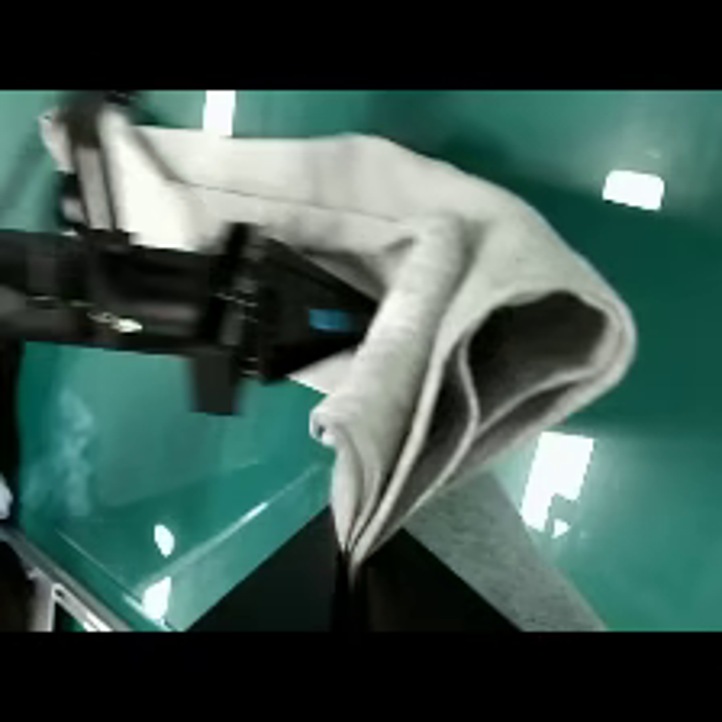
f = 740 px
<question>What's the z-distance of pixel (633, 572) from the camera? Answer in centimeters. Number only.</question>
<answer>37.0</answer>
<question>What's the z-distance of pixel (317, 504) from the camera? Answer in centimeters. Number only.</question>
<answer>49.5</answer>
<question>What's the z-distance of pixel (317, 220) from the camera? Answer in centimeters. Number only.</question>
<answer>38.8</answer>
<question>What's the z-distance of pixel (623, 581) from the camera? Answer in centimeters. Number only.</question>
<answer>37.4</answer>
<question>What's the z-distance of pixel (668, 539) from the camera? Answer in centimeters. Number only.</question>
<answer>35.5</answer>
